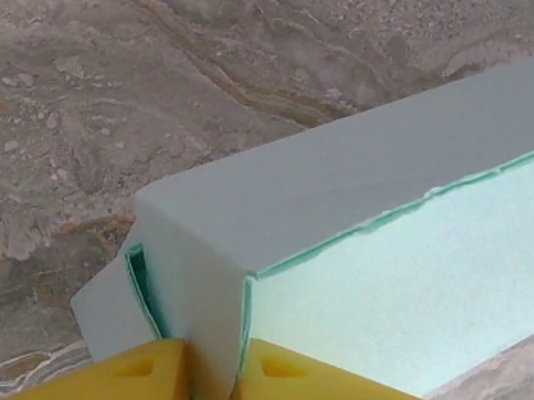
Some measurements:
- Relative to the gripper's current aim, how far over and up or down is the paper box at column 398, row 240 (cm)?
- right: 3.2 cm; up: 1.5 cm
